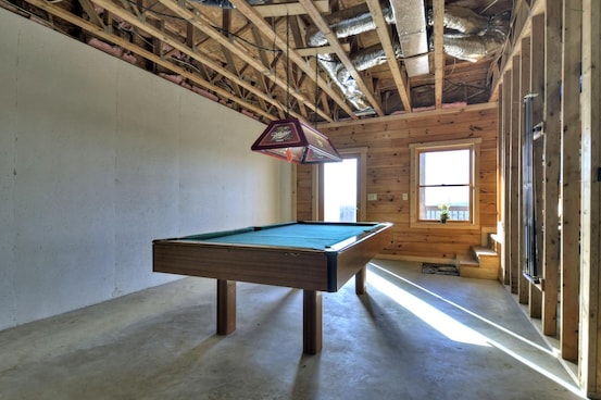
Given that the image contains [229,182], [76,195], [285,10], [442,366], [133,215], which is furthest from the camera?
[229,182]

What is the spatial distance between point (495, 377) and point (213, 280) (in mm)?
3422

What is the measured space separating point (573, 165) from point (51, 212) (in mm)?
4552

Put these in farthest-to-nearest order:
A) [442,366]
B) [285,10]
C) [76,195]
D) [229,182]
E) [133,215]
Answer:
[229,182], [133,215], [76,195], [285,10], [442,366]

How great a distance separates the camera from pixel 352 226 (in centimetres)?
391

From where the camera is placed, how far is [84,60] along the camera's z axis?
10.5ft

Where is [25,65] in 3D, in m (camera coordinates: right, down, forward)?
(-2.63, -1.28, 2.74)

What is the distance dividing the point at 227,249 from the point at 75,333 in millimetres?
1807

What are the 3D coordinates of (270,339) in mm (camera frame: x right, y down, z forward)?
(-261, 1180, 2496)

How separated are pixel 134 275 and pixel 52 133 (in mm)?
1880

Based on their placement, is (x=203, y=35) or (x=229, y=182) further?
(x=229, y=182)

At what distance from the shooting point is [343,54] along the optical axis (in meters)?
3.34

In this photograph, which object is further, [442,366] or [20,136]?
[20,136]

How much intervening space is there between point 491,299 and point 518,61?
282cm

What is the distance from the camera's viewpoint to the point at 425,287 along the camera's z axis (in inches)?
158

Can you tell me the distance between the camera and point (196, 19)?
2.74 meters

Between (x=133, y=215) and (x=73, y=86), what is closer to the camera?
(x=73, y=86)

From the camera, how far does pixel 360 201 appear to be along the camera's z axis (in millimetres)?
6223

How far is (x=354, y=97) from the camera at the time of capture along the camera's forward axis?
4872 mm

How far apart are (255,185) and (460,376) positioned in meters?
4.92

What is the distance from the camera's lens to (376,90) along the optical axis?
559cm

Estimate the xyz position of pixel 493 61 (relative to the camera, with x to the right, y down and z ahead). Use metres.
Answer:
(2.84, -2.04, 4.35)

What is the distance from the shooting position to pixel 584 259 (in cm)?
185
